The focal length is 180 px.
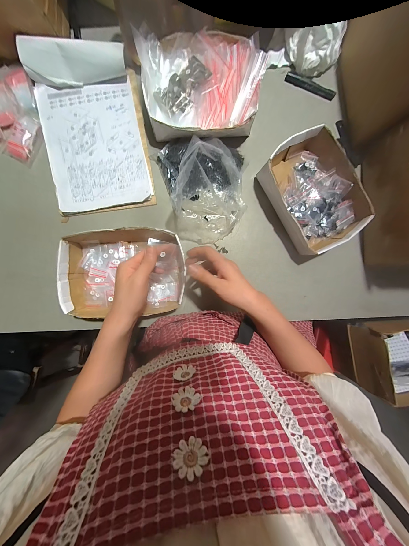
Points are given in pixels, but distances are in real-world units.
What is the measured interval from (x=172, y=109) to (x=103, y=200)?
260 millimetres

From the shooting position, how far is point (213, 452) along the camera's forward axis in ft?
0.49

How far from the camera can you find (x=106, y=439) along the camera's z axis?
6.61 inches

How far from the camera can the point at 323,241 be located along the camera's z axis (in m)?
0.46

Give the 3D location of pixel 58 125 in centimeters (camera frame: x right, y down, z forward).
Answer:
(-32.5, -32.9, 40.3)

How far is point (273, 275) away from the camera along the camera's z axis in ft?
1.52

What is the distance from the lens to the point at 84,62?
38.1cm

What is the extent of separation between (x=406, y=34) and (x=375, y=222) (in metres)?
0.35

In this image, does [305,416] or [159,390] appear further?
[159,390]

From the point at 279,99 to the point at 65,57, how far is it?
19.25 inches

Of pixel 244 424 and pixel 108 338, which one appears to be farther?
pixel 108 338

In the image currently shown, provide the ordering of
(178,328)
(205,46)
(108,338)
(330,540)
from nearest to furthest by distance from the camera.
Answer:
(330,540) < (108,338) < (178,328) < (205,46)

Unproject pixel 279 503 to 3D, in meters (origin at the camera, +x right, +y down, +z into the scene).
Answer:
(0.054, 0.166, 0.130)

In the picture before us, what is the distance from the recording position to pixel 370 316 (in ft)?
1.61

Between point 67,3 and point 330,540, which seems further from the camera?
point 67,3

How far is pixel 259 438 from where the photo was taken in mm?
160

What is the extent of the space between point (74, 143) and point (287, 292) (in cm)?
61.3

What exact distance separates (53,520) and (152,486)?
7.4 cm

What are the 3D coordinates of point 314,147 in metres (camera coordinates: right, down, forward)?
(0.270, -0.308, 0.443)

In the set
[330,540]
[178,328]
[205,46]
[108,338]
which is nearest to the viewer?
[330,540]

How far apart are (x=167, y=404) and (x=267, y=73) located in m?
0.72

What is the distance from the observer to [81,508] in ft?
0.44

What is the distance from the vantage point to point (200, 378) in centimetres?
20.8
